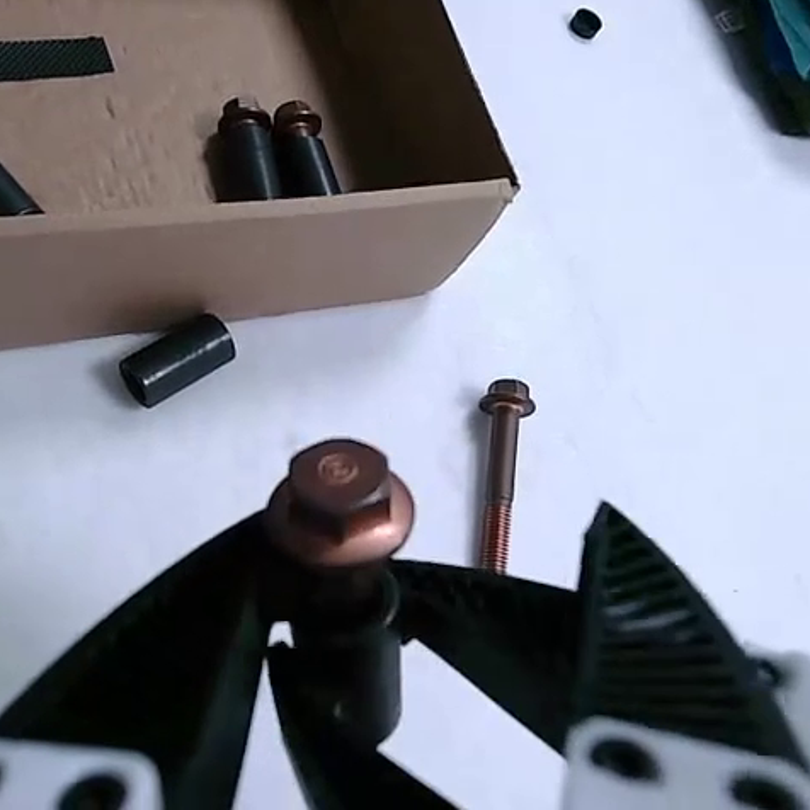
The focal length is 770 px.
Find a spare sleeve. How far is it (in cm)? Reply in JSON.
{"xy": [176, 361], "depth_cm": 24.4}
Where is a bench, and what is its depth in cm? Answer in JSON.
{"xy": [690, 334], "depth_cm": 33.9}
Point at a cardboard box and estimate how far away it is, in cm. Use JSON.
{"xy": [196, 266], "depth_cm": 23.1}
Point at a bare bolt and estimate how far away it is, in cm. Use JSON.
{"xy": [502, 479], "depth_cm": 27.1}
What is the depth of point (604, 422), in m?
0.305
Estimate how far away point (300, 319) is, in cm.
28.2
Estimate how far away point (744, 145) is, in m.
0.407
